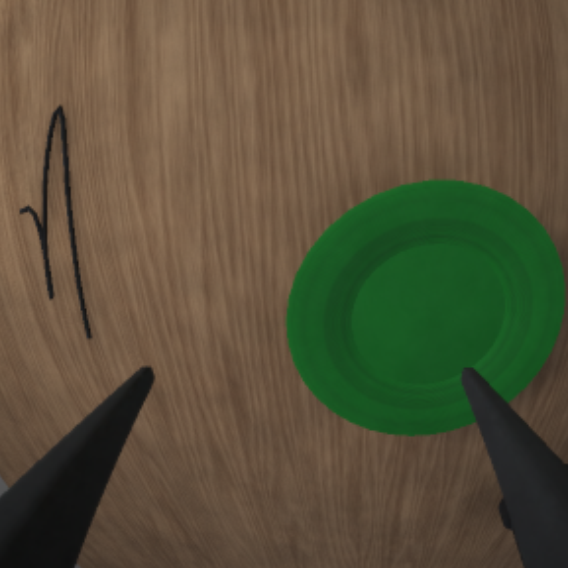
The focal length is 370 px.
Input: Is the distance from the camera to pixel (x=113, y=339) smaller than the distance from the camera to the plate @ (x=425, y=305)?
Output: No.
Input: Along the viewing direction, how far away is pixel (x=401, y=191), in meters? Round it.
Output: 0.17 m.
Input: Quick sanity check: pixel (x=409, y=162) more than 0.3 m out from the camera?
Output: No.
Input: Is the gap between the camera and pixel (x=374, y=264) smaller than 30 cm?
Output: Yes.
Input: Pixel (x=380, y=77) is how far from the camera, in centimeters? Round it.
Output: 16 cm.
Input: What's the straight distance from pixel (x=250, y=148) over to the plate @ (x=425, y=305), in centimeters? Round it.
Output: 13 cm.
